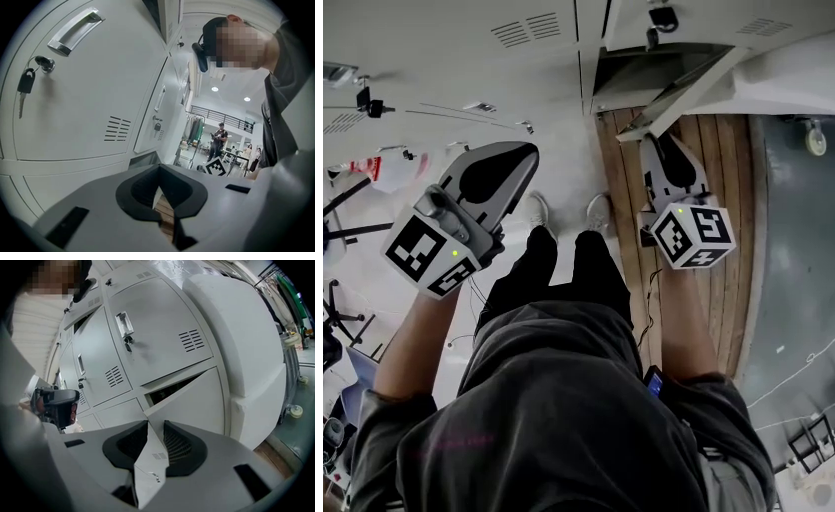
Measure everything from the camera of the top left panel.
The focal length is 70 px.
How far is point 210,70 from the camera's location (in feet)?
10.729

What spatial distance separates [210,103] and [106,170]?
695.6 centimetres

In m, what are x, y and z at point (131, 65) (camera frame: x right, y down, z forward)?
(-0.062, -0.150, 0.150)

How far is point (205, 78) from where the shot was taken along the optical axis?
12.989ft

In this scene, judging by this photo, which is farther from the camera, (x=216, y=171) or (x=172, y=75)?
(x=172, y=75)

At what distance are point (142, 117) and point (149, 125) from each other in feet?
0.135

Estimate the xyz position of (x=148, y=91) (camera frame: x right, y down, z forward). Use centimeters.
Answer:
(-3.1, -11.6, 23.5)

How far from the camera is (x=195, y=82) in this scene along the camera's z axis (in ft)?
14.741

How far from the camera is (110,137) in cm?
16.4

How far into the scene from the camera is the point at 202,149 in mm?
4262

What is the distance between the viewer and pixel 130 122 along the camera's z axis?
210mm

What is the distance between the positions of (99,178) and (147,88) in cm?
30.3

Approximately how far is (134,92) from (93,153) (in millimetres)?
178

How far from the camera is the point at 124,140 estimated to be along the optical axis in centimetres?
20.6

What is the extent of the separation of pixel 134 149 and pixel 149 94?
20.2 centimetres

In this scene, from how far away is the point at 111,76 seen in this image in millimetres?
121

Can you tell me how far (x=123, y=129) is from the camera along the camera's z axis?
0.193 metres

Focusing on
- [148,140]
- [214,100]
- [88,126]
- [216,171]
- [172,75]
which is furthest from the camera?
[214,100]

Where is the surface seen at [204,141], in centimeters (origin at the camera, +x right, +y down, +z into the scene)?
(326.1, 108.3, 466.0)

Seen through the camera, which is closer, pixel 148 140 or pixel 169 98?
pixel 148 140

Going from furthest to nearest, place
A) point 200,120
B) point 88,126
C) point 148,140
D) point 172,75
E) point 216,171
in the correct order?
point 200,120 → point 172,75 → point 148,140 → point 216,171 → point 88,126

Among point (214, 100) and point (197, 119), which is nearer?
point (197, 119)

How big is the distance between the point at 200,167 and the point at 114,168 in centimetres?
28.8
